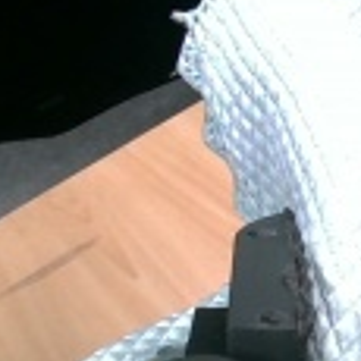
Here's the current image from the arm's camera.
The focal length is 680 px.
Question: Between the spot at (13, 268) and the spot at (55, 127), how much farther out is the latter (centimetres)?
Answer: About 89.8cm.

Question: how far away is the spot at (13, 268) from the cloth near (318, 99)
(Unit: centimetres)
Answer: About 45.5cm.

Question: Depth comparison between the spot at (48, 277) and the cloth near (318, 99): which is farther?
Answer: The spot at (48, 277).

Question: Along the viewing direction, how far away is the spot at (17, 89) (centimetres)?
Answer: About 134.2cm.

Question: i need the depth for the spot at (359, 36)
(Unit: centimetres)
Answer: About 11.1cm.

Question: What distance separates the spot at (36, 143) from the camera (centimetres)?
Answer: About 149.5cm.

